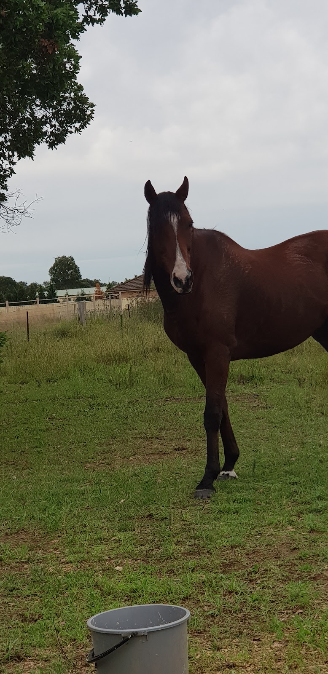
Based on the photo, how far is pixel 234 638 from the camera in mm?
2621

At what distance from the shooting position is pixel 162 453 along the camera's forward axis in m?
6.72

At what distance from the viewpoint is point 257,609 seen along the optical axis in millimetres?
2865

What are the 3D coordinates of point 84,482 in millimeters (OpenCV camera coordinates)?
(-739, 1347, 5680)

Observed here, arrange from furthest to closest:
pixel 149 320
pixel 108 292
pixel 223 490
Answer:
pixel 108 292, pixel 149 320, pixel 223 490

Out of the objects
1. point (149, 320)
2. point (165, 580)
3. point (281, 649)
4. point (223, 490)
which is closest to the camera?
point (281, 649)

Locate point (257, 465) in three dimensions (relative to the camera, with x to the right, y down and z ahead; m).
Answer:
(0.87, 1.19, 5.70)

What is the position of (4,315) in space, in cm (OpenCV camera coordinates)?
(-697, -95, 2677)

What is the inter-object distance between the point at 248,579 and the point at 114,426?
203 inches

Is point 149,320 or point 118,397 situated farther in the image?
point 149,320

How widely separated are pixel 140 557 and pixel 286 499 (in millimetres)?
1355

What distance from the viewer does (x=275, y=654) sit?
8.08ft

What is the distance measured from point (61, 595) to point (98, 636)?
1184 millimetres

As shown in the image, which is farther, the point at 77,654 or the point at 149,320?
the point at 149,320

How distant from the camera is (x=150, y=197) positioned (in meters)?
4.77

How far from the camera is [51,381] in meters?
11.6

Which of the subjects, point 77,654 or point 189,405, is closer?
point 77,654

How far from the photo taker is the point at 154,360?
40.2 feet

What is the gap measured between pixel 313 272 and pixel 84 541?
3.16m

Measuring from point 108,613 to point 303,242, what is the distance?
4.21 meters

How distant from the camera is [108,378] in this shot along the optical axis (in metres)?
11.2

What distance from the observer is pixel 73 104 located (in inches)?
337

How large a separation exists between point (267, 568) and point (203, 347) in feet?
6.78
